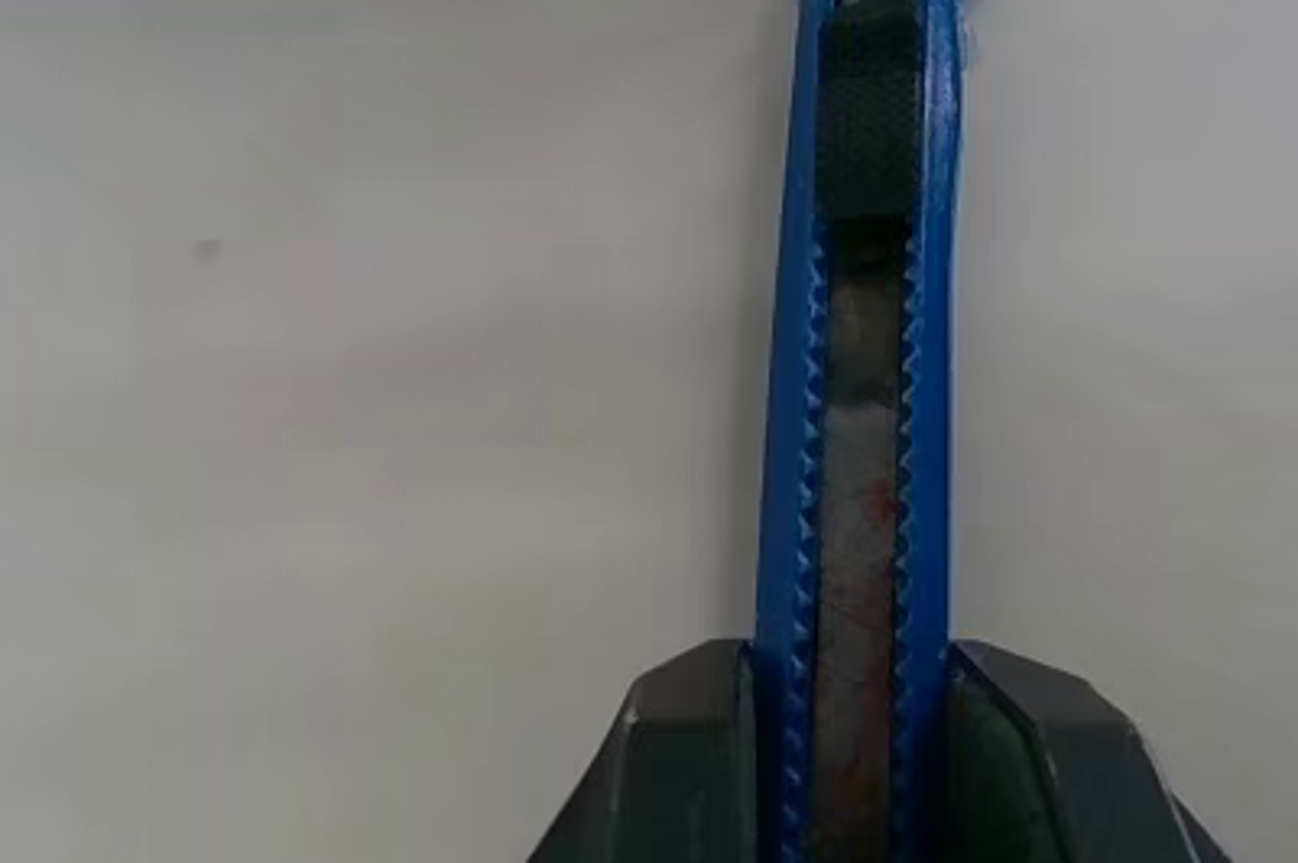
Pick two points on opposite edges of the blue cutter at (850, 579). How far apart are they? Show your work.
Physical span: about 1.5 cm
Endpoints: (756, 577), (947, 582)
Span in the image = sqrt((947 - 756)^2 + (582 - 577)^2) = 191 px
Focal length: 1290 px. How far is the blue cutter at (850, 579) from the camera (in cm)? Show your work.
Depth = focal length * physical span / span in the image = 1290 * 1.5 / 191 = 10.1 cm
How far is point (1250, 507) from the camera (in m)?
0.10
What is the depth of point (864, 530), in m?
0.10
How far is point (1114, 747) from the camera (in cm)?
7.4
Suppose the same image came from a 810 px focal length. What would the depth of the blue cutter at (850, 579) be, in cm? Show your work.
Depth = focal length * physical span / span in the image = 810 * 1.5 / 191 = 6.4 cm
